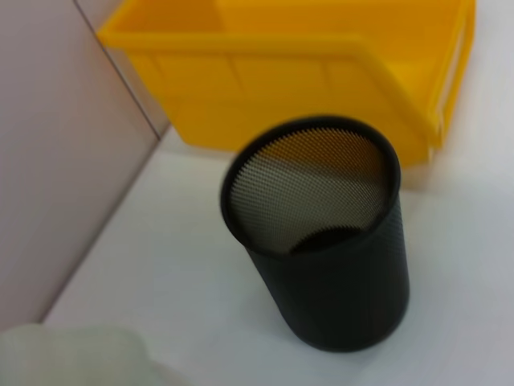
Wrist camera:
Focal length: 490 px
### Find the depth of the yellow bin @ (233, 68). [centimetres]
It's roughly 30.4 centimetres from the lens.

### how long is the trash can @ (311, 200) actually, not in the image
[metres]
Best guess, 0.126 metres.

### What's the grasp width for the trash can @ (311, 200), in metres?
Approximately 0.076 metres.

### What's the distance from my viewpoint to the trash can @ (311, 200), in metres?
Estimated at 0.290 metres.

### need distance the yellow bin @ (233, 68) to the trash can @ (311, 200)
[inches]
Roughly 3.7 inches.

